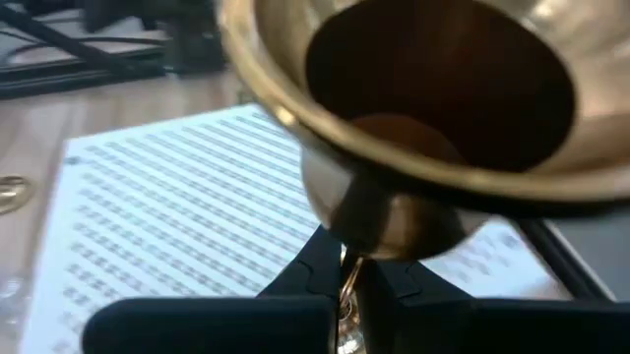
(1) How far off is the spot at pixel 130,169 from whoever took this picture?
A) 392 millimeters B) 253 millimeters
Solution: B)
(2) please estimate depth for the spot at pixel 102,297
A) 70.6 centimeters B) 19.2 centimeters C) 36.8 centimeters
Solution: B)
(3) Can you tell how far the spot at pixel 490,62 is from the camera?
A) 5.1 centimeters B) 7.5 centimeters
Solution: B)
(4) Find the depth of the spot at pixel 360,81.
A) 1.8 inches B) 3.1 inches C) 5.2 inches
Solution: B)
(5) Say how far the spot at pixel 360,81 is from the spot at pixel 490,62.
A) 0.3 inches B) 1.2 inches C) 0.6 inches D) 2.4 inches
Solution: B)
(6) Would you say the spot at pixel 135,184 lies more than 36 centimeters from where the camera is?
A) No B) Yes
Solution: A)
